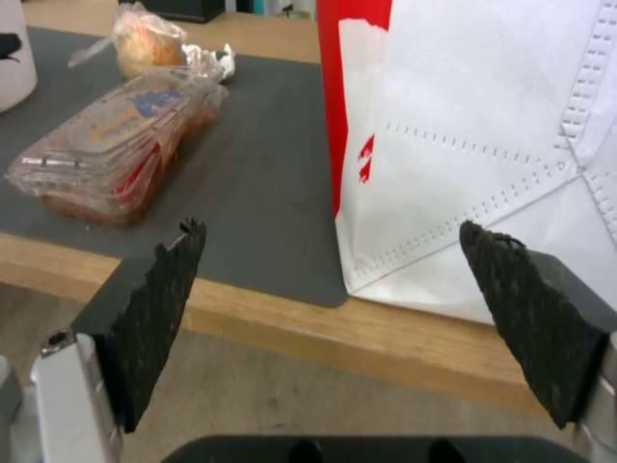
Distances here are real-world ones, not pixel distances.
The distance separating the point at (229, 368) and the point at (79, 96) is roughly 76 cm.
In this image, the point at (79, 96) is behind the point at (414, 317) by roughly 19 cm.
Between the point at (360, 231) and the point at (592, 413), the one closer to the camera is the point at (592, 413).
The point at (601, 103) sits 14 cm from the camera.
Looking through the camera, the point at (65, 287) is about 24 cm away.
